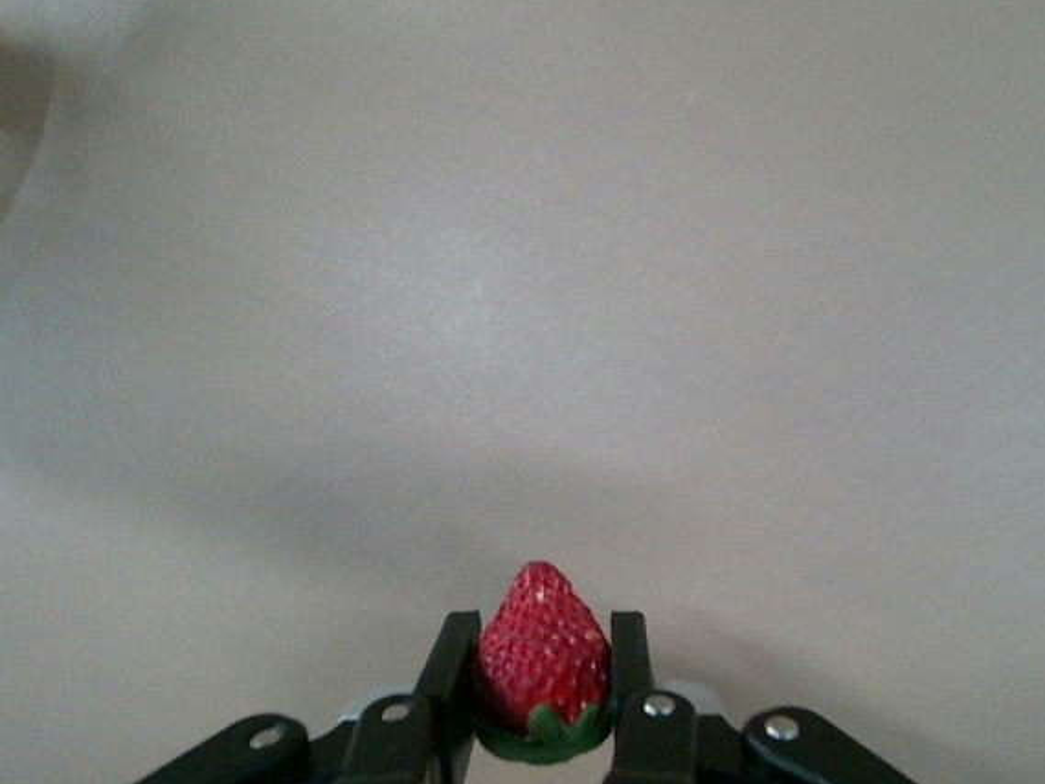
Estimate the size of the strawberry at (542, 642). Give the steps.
Real span ≈ 3.8 cm
Edges: (542, 562), (542, 762)
Apparent span = 762 - 562 = 200 px
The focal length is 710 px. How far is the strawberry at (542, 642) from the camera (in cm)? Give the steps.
Distance from the camera = focal length * real span / apparent span = 710 * 3.8 / 200 = 13.5 cm
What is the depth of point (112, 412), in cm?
27.8
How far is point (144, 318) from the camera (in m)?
0.280
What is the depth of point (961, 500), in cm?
19.6
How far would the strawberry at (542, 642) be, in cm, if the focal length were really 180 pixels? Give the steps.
Distance from the camera = focal length * real span / apparent span = 180 * 3.8 / 200 = 3.4 cm
